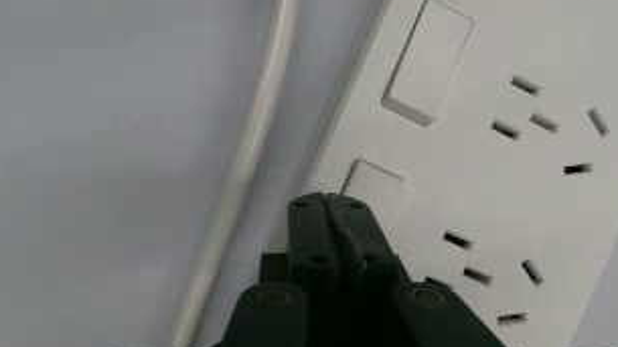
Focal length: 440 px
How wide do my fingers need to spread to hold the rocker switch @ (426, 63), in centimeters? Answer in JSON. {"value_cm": 1.3}
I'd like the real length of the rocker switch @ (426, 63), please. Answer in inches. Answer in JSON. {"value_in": 1.2}
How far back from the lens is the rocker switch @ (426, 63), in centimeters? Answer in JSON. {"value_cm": 11.0}
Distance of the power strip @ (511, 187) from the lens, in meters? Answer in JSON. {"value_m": 0.116}
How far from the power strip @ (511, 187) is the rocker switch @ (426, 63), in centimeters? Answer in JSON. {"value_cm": 4.0}
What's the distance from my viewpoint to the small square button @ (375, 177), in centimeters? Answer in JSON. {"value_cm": 11.1}
